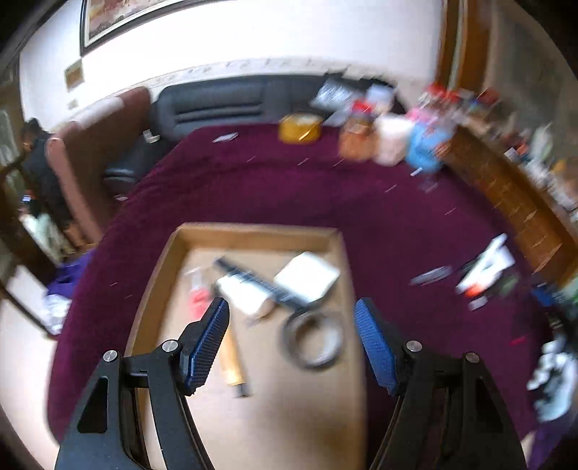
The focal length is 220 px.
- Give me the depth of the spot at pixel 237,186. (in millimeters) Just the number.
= 374
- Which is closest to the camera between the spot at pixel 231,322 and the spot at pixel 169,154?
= spot at pixel 231,322
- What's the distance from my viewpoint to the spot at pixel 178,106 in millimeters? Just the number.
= 1139
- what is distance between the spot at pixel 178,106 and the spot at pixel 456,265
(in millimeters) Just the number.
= 1638
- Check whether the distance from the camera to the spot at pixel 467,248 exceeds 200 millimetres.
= Yes.
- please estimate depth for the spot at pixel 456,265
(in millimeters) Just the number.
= 273
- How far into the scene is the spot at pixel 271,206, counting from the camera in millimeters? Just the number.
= 339
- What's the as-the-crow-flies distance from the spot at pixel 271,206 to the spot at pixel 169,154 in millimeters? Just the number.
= 349
